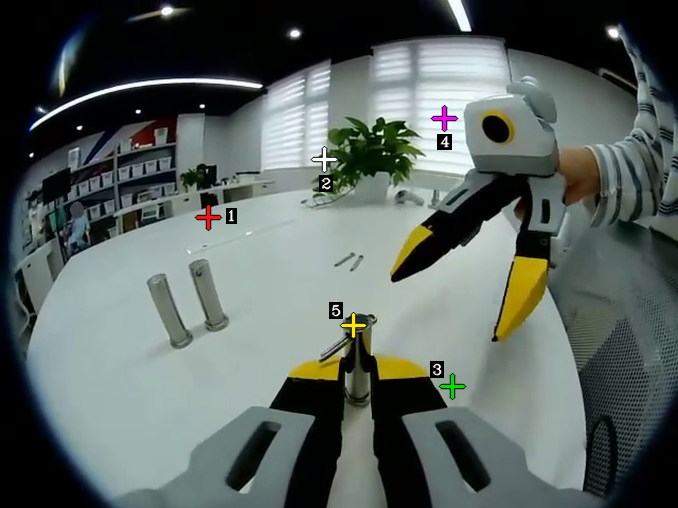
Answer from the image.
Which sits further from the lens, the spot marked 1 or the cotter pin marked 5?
spot marked 1

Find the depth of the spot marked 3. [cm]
13.1

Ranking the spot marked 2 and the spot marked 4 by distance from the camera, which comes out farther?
spot marked 4

